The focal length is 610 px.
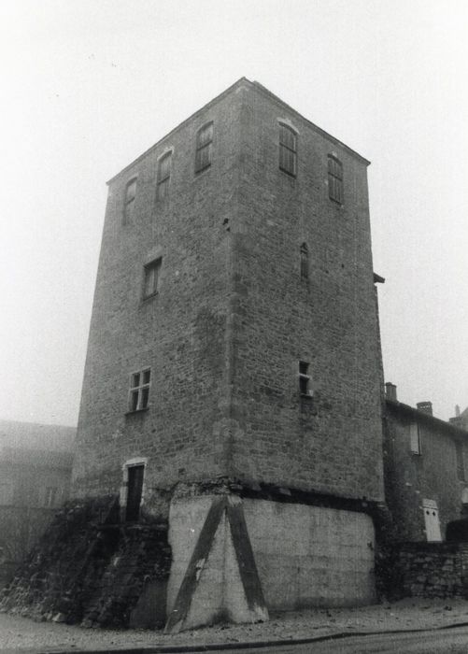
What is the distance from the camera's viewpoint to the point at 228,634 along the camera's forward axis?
37.7 feet

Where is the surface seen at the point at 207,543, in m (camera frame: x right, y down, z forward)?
(-0.58, 4.76, 13.45)

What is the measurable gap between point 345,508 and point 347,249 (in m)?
8.51

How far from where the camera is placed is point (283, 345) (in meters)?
17.1

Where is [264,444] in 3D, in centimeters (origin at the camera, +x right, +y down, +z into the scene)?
(78, 298, 1552)

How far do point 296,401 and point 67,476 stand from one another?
3395 cm

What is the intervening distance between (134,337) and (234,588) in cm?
883

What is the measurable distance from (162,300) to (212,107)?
6.67m

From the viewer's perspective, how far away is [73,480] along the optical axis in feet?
65.1

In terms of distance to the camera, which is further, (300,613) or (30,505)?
(30,505)

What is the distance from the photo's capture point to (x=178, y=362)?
17156 mm

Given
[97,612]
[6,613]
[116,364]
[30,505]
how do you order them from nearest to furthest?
1. [97,612]
2. [6,613]
3. [116,364]
4. [30,505]

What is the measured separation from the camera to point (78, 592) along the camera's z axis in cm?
1482

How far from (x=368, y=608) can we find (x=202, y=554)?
5460mm

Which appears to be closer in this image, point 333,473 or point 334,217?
point 333,473

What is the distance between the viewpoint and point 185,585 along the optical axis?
13.1m

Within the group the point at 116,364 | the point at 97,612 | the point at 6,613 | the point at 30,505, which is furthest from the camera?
the point at 30,505

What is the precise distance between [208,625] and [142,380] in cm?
775

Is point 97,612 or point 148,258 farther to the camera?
point 148,258

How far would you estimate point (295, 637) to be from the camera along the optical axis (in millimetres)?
10953

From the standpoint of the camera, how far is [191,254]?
60.2 ft

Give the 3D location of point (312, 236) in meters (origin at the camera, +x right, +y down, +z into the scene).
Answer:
(2.50, -2.87, 19.44)

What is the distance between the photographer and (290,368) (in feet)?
55.8
